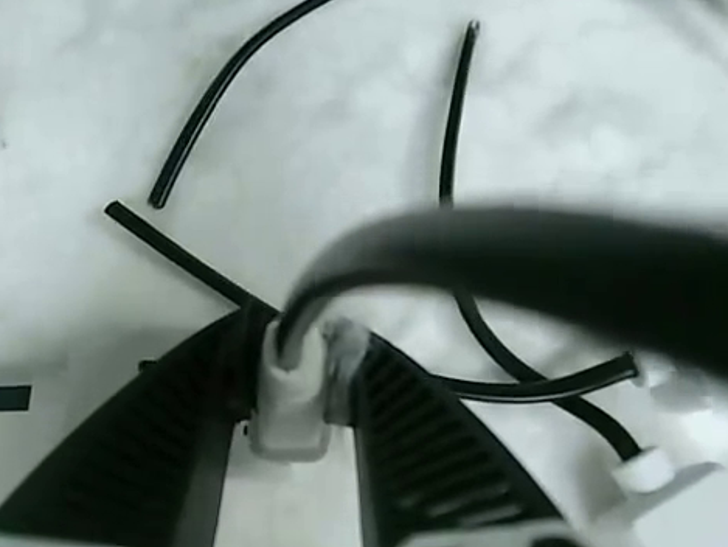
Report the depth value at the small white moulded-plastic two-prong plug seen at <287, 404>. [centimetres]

12.2 centimetres.

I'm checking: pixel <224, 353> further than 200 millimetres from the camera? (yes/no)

No.

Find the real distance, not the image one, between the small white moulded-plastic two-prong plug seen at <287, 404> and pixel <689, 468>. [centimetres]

8.6 centimetres.

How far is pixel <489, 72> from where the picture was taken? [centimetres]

19.1 centimetres.

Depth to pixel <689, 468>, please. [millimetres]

149 millimetres.

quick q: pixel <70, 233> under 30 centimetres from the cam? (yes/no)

Yes.

